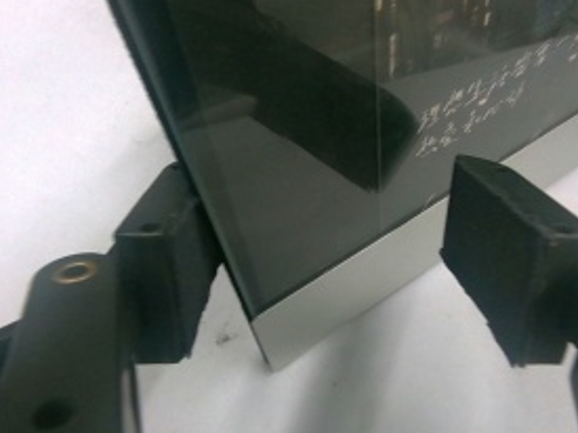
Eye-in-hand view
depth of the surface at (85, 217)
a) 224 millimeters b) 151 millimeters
b
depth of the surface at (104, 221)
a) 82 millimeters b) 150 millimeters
b
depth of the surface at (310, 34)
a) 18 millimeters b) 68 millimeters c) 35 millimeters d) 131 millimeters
b
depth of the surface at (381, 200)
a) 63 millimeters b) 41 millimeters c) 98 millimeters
c
